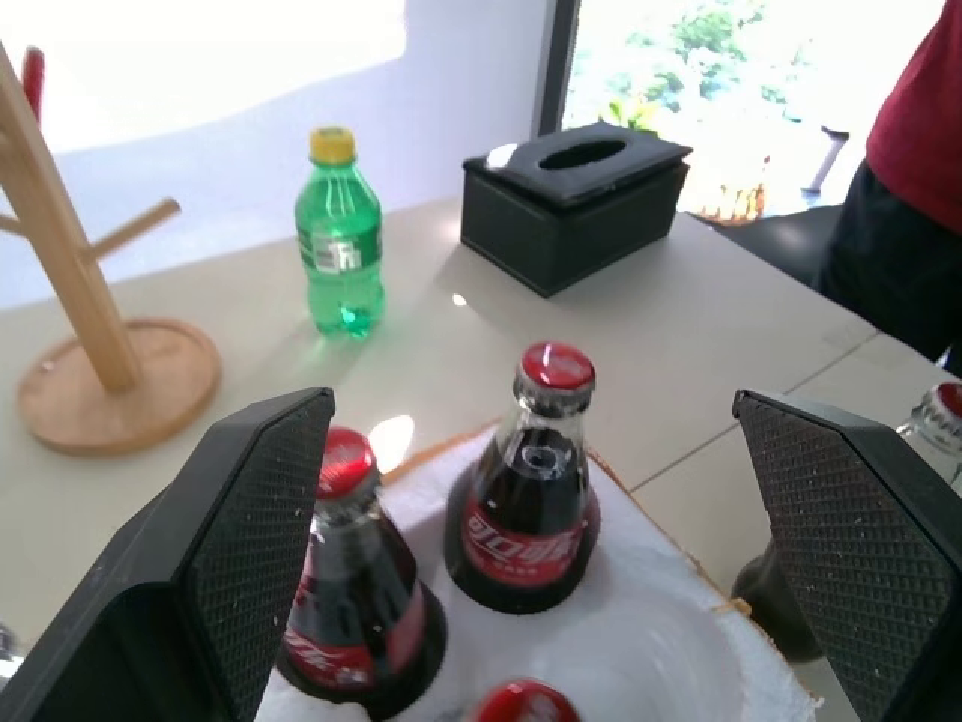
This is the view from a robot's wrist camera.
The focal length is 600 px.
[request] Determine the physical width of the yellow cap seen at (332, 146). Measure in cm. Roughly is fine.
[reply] 3 cm
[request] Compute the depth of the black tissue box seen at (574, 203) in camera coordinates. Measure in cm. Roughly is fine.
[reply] 53 cm
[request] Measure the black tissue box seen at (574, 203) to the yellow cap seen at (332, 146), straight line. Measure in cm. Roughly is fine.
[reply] 22 cm
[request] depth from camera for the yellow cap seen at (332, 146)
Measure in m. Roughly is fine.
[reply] 0.42 m
